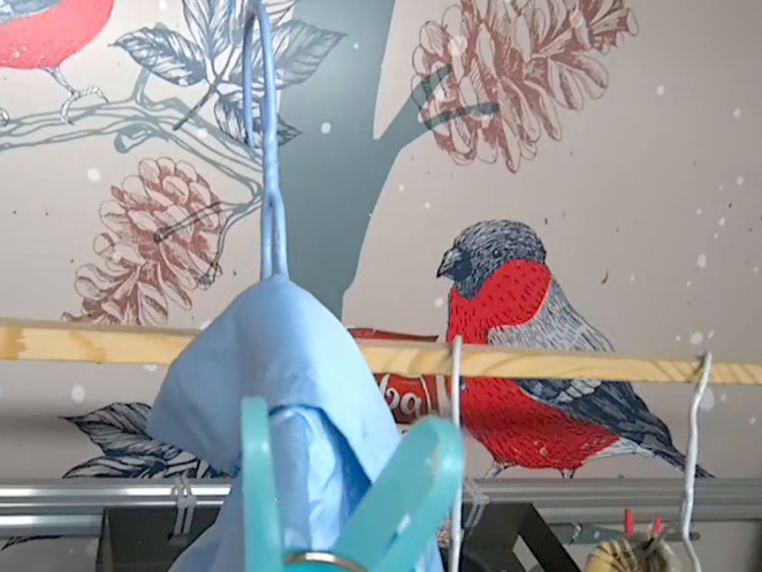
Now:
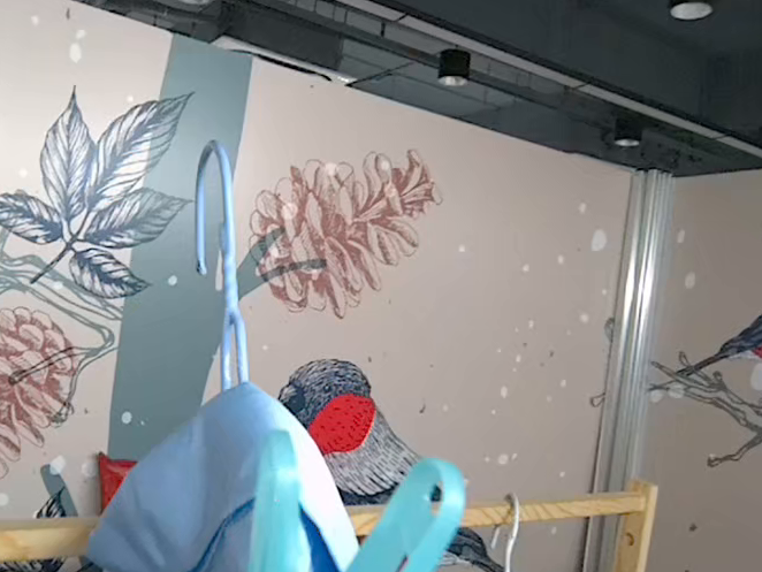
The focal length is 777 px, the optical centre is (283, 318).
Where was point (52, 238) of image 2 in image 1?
[195, 79]
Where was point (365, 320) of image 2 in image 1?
[542, 175]
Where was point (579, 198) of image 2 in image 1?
out of view
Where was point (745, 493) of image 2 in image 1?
out of view
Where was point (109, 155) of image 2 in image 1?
out of view
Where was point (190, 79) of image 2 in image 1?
out of view
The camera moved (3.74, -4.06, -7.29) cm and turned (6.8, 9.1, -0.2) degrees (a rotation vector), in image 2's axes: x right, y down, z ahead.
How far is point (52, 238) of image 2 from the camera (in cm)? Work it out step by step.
In image 1: (195, 79)
Lens distortion: small, but non-square pixels can throw off triangulation
Estimated depth ~ 70.2 cm
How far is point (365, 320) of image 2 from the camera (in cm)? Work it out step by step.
In image 1: (542, 175)
Lens distortion: small, but non-square pixels can throw off triangulation
Estimated depth ~ 86.6 cm
